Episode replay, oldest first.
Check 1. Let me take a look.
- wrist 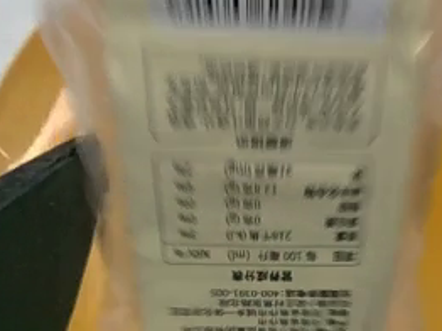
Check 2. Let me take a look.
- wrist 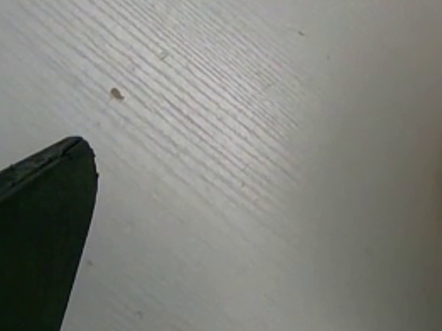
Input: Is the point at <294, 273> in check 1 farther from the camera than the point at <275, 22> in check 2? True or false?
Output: false
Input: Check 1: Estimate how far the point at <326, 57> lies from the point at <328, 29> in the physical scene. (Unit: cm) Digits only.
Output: 0.5
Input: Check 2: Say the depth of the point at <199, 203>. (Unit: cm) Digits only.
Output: 33.4
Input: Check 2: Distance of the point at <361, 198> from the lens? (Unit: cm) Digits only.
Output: 35.7
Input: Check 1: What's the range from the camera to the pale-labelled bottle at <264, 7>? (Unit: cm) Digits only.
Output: 10.6
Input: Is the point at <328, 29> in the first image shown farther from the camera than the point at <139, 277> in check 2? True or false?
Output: false
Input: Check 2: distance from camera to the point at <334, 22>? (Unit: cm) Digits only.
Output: 35.0
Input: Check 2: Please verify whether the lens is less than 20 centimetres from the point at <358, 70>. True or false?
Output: false
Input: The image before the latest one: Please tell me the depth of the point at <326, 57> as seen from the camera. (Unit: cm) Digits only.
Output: 10.9
